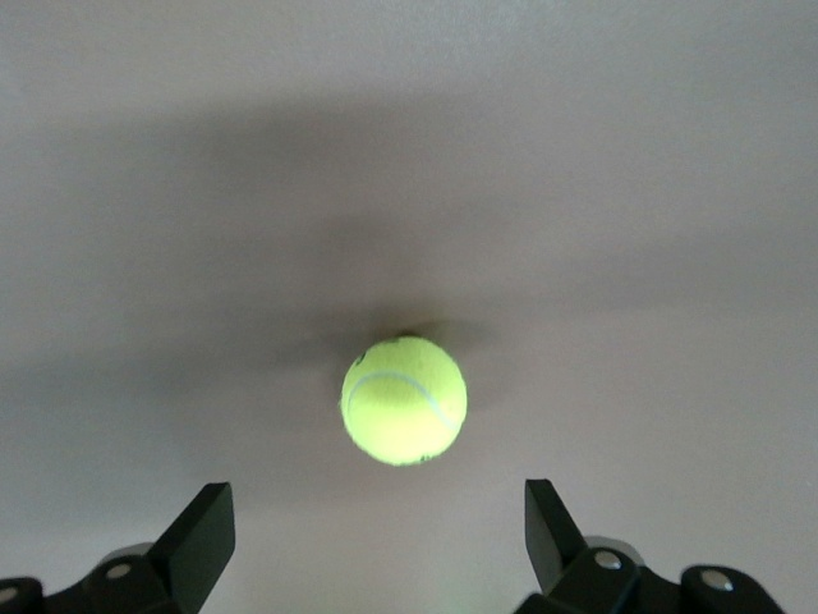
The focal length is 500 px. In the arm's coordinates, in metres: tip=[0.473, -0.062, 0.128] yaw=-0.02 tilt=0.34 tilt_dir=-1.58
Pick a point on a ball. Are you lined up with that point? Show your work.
Ball: at (404, 401)
Where the gripper would land: (389, 309)
Gap right in the picture: about 0.008 m
Gap up in the picture: about -0.027 m
Picture right, in the arm's axes = (cos(yaw), sin(yaw)) = (cos(-0.02), sin(-0.02)) = (1.000, -0.020)
Picture up, in the arm's axes = (-sin(yaw), cos(yaw)) = (0.020, 1.000)
Move = gap right * picture right + gap up * picture up = 0.008 * (1.000, -0.020) + (-0.027) * (0.020, 1.000) = (0.007, -0.027) m
Target = tip + move = (0.473, -0.062) + (0.007, -0.027) = (0.480, -0.089) m
Length of the move = sqrt(0.007^2 + (-0.027)^2) = 0.028 m
Lined up (within 0.02 m)? 0.028 >= 0.02, so no
